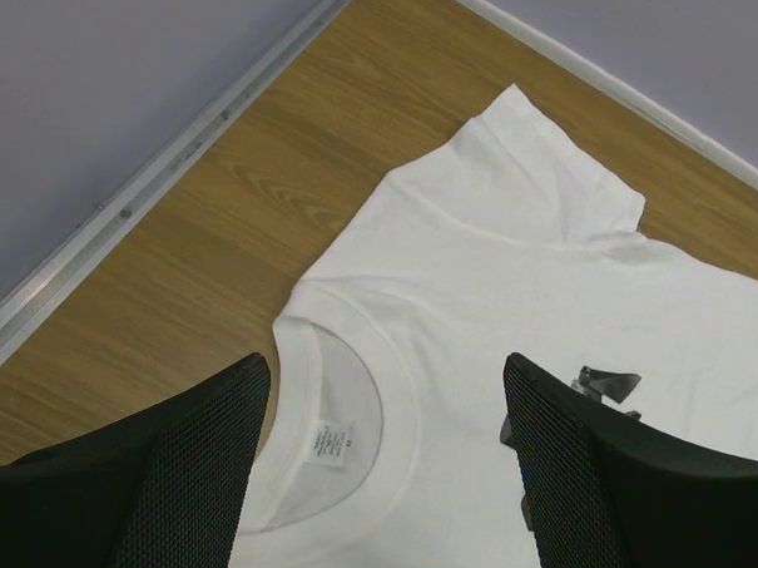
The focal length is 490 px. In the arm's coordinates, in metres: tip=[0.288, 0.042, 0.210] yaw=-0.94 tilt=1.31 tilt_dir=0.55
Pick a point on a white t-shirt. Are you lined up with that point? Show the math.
White t-shirt: at (494, 247)
Where the gripper would land if lowered straight down: (314, 452)
Gap right in the picture: about 0.137 m
Gap up in the picture: about 0.169 m
Picture right, in the arm's axes = (cos(yaw), sin(yaw)) = (cos(-0.94), sin(-0.94)) = (0.590, -0.808)
Picture up, in the arm's axes = (-sin(yaw), cos(yaw)) = (0.808, 0.590)
Move = gap right * picture right + gap up * picture up = 0.137 * (0.590, -0.808) + 0.169 * (0.808, 0.590) = (0.217, -0.011) m
New position = tip + move = (0.288, 0.042) + (0.217, -0.011) = (0.505, 0.031) m
Length of the move = sqrt(0.217^2 + (-0.011)^2) = 0.217 m
Lined up (within 0.02 m)? 0.217 >= 0.02, so no
